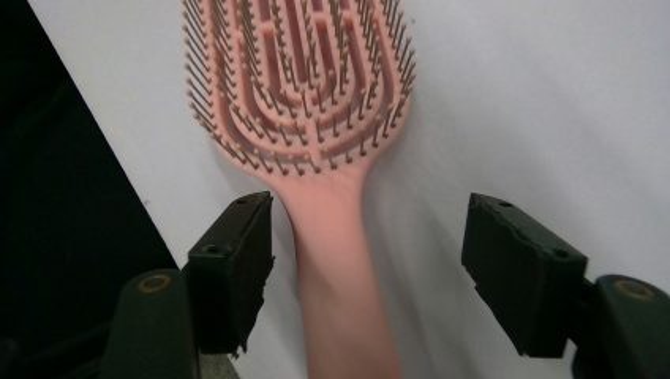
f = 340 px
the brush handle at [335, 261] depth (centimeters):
8.4
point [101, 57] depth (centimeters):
13.4
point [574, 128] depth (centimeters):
12.0
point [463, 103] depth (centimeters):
12.4
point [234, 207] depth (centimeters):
8.3
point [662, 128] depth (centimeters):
11.8
